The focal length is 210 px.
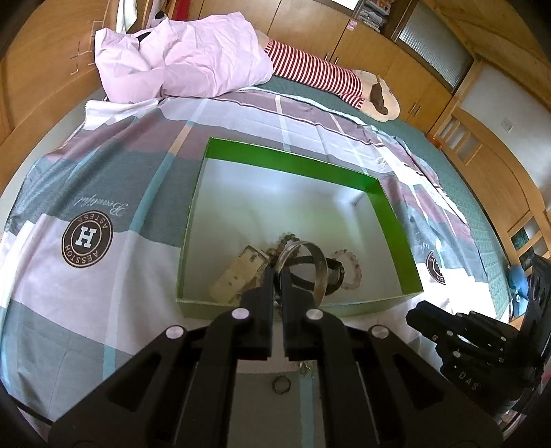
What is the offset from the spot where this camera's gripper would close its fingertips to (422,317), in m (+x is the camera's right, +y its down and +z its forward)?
(0.133, 0.054, 0.012)

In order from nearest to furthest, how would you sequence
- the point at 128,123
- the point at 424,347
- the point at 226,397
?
the point at 226,397
the point at 424,347
the point at 128,123

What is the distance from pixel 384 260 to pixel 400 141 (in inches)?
26.45

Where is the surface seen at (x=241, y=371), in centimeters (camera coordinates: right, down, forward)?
(-3.4, 15.2, 17.0)

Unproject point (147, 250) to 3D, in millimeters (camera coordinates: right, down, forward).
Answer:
(-147, 36, 211)

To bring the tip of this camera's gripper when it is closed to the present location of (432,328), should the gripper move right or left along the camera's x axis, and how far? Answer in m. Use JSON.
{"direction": "right", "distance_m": 0.138}

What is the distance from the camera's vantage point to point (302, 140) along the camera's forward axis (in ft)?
1.57

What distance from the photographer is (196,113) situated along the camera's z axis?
0.41 metres

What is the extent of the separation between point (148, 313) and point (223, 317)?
0.16 meters

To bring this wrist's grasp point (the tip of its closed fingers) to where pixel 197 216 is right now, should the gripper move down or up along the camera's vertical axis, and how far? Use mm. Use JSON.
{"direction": "up", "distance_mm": 38}

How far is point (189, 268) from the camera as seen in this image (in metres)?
0.22

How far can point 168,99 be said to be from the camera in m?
0.38

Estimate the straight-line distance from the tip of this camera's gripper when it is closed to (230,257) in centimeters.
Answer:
12.6

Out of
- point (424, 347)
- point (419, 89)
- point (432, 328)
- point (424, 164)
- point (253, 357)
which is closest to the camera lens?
point (253, 357)

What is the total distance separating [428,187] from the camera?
60.2cm

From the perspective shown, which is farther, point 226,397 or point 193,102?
point 193,102

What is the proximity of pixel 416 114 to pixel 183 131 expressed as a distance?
5.356ft

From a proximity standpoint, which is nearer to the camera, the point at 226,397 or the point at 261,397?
the point at 226,397

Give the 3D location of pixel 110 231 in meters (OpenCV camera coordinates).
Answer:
(-0.203, 0.016, 0.203)

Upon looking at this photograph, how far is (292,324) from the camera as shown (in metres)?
0.08

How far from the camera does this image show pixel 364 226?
1.149 ft

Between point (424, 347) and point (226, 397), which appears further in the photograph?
point (424, 347)

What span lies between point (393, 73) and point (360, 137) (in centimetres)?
90.9

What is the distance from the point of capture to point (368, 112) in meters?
0.85

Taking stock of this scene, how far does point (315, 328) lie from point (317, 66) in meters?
1.06

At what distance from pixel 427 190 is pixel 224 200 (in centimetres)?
66.7

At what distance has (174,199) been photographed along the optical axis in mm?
265
